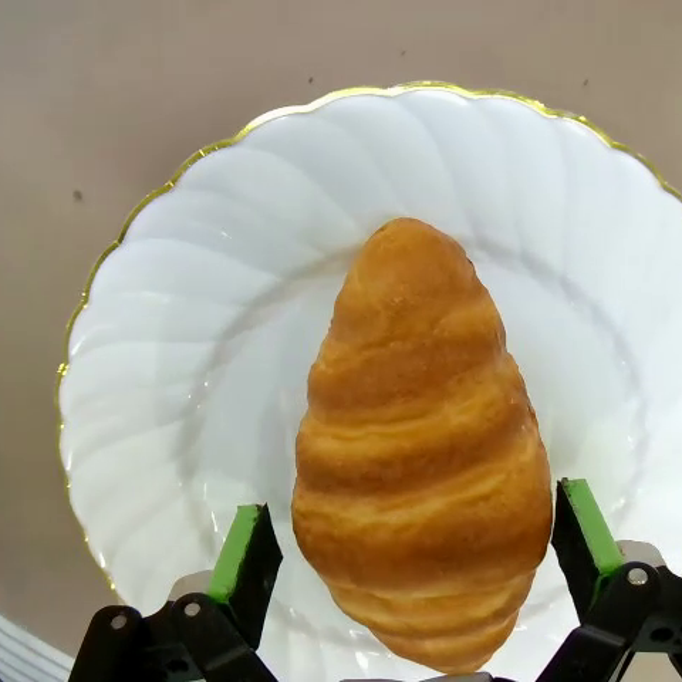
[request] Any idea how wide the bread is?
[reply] 6.2 centimetres
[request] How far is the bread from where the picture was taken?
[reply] 11.3 centimetres
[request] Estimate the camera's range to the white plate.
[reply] 13.4 centimetres
